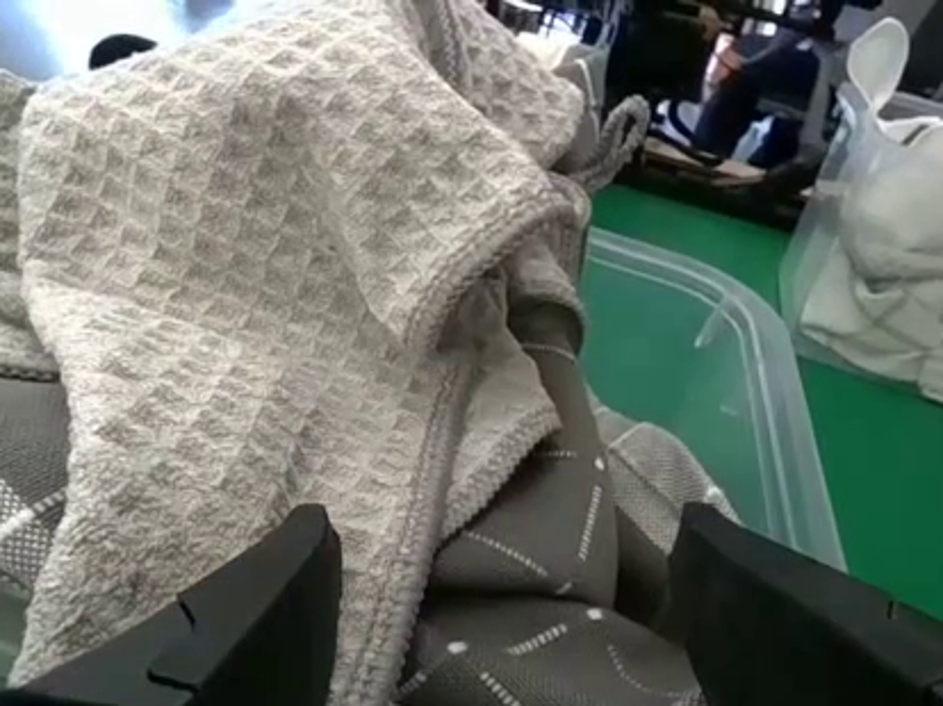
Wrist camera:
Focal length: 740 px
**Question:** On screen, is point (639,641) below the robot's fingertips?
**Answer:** yes

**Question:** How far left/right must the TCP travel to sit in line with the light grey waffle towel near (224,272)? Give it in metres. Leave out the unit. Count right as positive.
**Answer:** -0.05

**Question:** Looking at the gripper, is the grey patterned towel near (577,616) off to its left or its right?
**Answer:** right

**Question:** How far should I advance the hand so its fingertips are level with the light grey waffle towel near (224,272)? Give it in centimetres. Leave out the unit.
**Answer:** 6

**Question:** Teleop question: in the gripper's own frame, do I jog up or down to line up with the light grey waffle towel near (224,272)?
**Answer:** up

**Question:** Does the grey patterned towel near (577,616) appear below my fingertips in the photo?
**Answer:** yes

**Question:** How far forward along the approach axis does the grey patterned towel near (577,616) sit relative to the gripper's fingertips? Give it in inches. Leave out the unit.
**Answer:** 1

